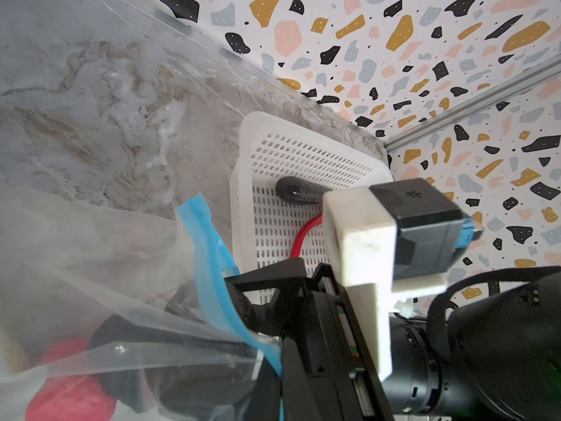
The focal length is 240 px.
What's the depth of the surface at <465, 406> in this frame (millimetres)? 134 millimetres
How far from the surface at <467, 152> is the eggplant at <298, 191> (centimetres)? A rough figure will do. 55 centimetres
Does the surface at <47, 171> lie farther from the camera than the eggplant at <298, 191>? no
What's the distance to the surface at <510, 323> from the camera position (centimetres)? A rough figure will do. 11 centimetres
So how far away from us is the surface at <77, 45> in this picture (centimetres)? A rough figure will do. 27 centimetres
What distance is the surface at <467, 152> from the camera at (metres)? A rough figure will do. 0.64 metres
